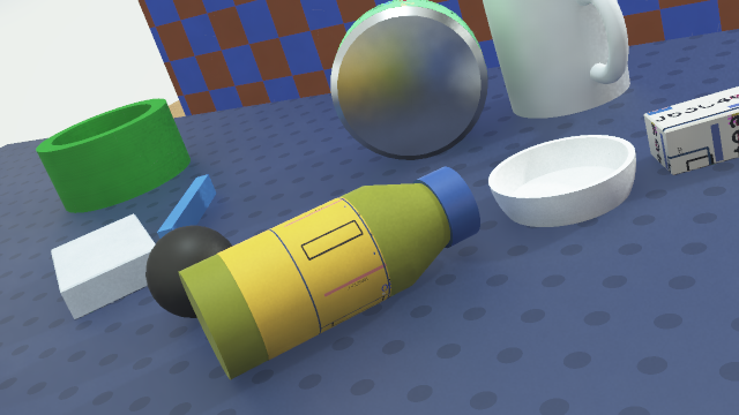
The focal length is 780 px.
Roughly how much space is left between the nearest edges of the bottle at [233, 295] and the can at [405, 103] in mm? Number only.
106

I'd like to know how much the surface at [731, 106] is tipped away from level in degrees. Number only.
2

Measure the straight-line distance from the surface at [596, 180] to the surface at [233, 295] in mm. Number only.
167

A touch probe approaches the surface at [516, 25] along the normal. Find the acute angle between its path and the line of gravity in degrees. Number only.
89

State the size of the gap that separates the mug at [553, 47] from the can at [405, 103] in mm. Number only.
11

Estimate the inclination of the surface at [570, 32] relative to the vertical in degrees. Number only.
1

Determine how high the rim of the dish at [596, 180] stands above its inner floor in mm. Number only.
13

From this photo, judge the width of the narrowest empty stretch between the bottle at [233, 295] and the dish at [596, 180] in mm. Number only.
20

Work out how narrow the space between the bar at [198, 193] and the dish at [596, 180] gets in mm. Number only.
178

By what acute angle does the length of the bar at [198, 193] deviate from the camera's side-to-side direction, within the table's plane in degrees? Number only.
87

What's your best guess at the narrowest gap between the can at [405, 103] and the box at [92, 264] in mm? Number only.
119

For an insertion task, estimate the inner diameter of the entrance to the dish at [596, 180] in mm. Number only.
57

